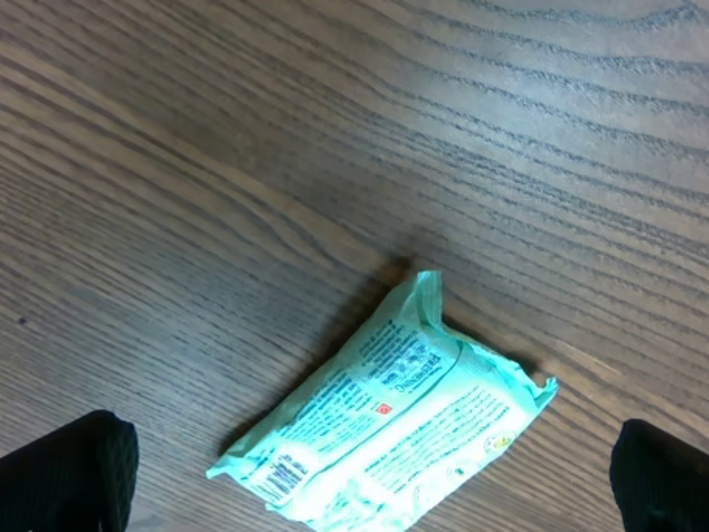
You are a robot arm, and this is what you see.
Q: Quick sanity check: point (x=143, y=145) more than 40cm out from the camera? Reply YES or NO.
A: NO
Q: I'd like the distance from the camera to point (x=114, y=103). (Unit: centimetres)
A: 17.6cm
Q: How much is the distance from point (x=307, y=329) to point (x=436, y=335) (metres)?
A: 0.056m
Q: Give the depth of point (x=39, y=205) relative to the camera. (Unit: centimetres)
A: 18.8cm
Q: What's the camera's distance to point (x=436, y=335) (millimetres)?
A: 169mm
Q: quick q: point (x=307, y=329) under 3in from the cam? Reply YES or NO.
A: NO
